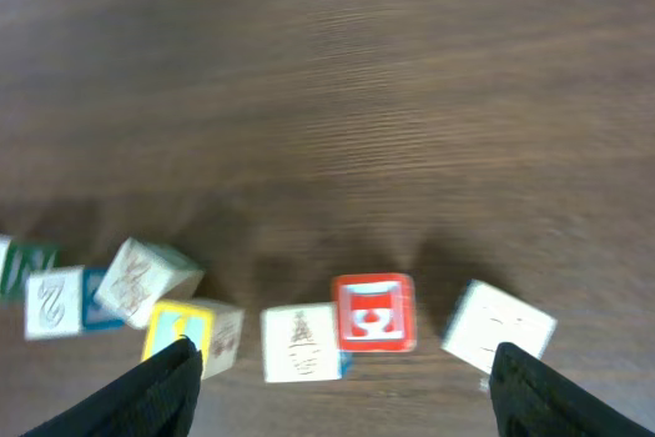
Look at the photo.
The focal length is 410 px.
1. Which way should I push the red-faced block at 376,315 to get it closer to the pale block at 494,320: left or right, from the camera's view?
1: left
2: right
2
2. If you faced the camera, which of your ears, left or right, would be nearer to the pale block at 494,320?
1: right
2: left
2
